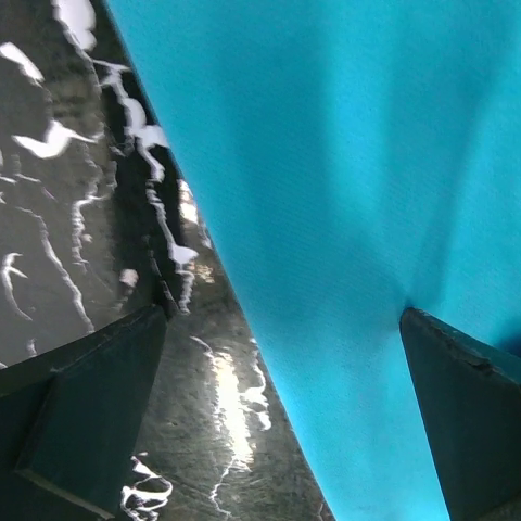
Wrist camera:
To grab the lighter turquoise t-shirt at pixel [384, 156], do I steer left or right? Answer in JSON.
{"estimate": "right"}

